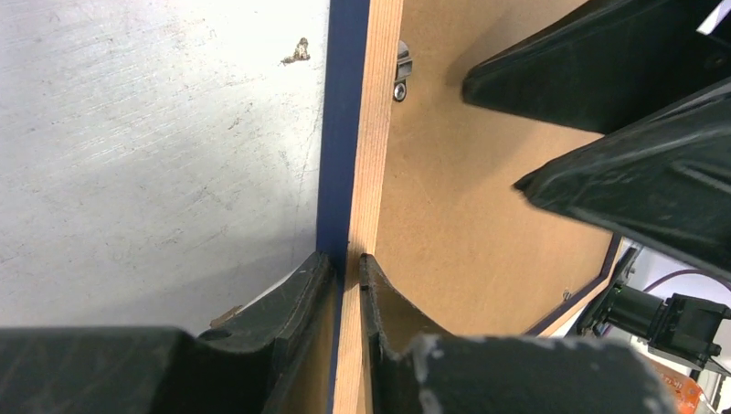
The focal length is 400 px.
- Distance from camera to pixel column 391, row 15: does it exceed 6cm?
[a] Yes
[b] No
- a
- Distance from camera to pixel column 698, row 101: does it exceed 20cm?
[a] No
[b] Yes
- a
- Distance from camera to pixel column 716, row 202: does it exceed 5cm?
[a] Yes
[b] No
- a
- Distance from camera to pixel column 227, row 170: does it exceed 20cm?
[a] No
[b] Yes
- a
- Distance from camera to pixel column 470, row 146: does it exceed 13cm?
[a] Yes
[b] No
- a
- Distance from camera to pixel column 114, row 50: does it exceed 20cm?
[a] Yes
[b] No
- b
